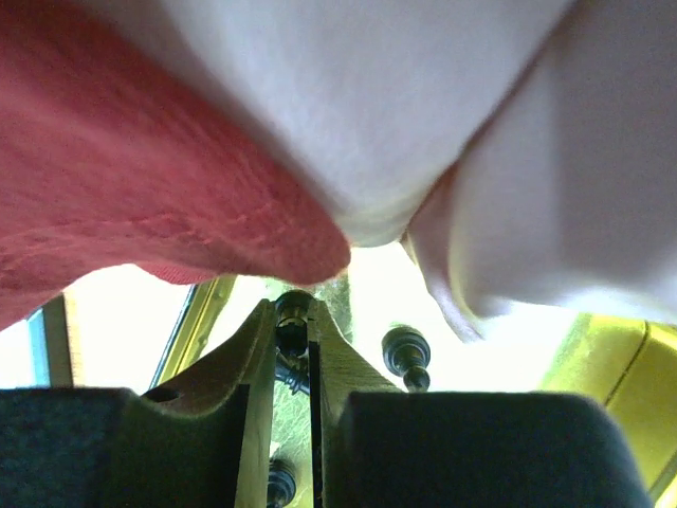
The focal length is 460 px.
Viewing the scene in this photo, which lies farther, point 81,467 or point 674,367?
point 674,367

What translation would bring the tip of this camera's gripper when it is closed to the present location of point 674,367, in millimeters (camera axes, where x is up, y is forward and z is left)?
(-23, 24, -137)

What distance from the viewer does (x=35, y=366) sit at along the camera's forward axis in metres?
0.177

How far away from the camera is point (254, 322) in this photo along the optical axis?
0.385ft

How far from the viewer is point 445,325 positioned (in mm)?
189

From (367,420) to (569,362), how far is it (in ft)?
0.621

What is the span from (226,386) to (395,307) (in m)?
0.119

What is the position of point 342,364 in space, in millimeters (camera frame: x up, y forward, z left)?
(-22, 91, -1)

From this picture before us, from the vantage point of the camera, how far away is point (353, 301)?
0.613 ft

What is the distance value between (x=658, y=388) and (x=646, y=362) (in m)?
0.013

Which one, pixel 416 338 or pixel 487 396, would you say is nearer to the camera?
pixel 487 396

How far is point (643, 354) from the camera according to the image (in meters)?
0.190

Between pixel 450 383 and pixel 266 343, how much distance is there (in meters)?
0.115

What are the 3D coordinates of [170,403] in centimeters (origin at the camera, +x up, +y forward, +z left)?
(-2.2, 6.7, 2.5)

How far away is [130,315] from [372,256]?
0.346 feet

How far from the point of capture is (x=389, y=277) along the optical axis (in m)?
0.186

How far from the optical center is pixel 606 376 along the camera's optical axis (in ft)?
0.640

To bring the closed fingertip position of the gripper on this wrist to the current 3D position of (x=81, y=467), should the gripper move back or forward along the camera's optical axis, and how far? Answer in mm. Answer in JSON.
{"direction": "back", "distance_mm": 119}

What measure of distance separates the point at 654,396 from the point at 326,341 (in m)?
0.145

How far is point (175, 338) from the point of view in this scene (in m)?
0.164

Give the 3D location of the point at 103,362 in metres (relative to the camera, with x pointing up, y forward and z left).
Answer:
(-0.047, 0.193, 0.103)

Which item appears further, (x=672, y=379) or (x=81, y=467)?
(x=672, y=379)

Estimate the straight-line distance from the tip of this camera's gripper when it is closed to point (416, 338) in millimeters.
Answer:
62

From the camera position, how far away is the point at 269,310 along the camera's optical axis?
0.423ft
